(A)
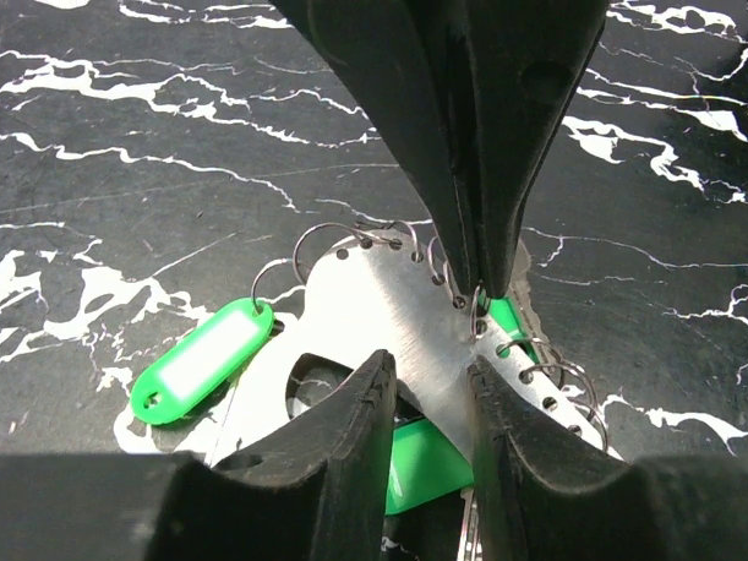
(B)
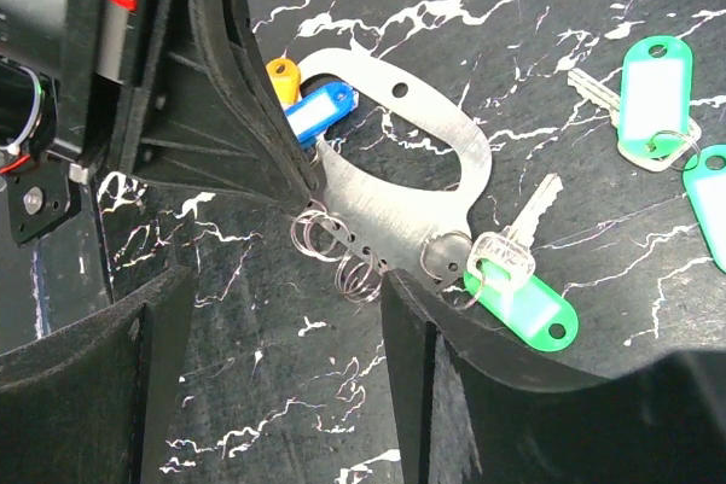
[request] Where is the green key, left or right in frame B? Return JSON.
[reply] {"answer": "right"}
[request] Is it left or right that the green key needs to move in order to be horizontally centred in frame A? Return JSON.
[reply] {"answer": "right"}
